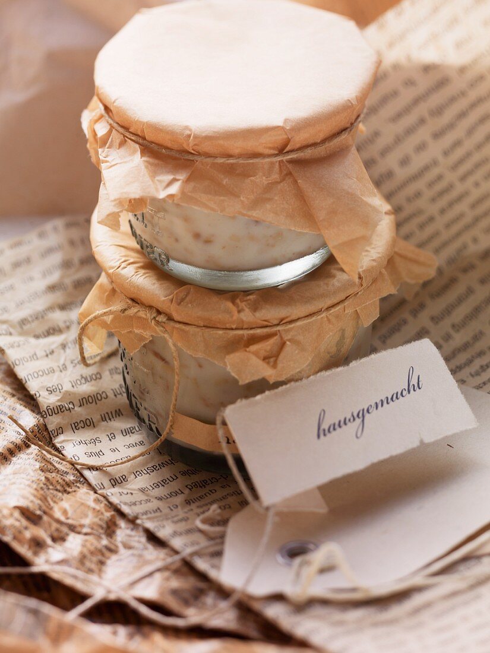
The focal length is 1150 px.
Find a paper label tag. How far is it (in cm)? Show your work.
Pixel: (346, 419)
Opposite edges: (240, 453), (454, 383)
Size in the image = √((454 - 240)² + (453 - 383)²) = 225 px
Real size ≈ 6.6 cm
Distance from the camera = focal length · real size / size in the image = 1150 · 6.6 / 225 = 33.7 cm
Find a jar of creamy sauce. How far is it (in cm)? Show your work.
Pixel: (196, 392)
Opposite edges: (129, 402), (368, 351)
Size in the image = √((368 - 129)² + (402 - 351)²) = 244 px
Real size ≈ 7.6 cm
Distance from the camera = focal length · real size / size in the image = 1150 · 7.6 / 244 = 35.8 cm
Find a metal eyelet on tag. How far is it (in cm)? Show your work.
Pixel: (294, 550)
Opposite edges: (275, 558), (314, 542)
Size in the image = √((314 - 275)² + (558 - 542)²) = 42 px
Real size ≈ 1.2 cm
Distance from the camera = focal length · real size / size in the image = 1150 · 1.2 / 42 = 32.9 cm
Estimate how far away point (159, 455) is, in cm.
38.3
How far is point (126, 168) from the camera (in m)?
0.32
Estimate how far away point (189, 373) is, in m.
0.35
